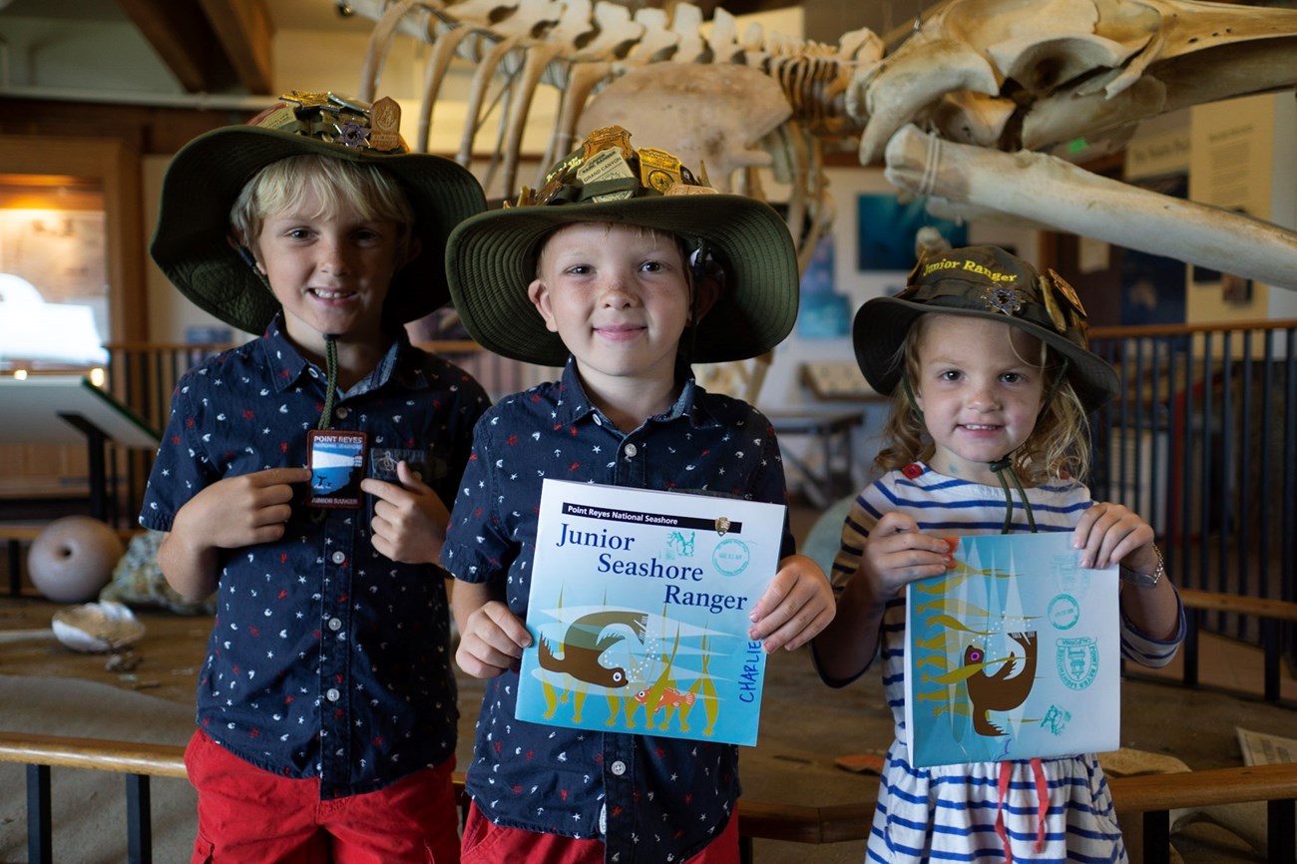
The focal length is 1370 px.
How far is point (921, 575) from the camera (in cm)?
123.5
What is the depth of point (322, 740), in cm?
129.6
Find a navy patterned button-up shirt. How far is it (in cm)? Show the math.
Pixel: (323, 583)
Edge pixels: (276, 318), (342, 793)
Size in the image = sqrt((342 - 276)**2 + (793 - 318)**2) = 480 px
Real size ~ 46.9 cm
Distance = focal length * real size / size in the image = 1370 * 46.9 / 480 = 133.9 cm
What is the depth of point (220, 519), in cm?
128.8
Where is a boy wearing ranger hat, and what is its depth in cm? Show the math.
Pixel: (316, 482)
Edge pixels: (306, 98), (332, 860)
Size in the image = sqrt((332 - 306)**2 + (860 - 98)**2) = 762 px
Real size ~ 74.3 cm
Distance = focal length * real size / size in the image = 1370 * 74.3 / 762 = 133.6 cm
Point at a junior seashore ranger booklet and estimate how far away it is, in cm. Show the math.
Pixel: (648, 612)
Edge pixels: (615, 730), (679, 492)
Size in the image = sqrt((679 - 615)**2 + (730 - 492)**2) = 246 px
Real size ~ 20.8 cm
Distance = focal length * real size / size in the image = 1370 * 20.8 / 246 = 115.8 cm
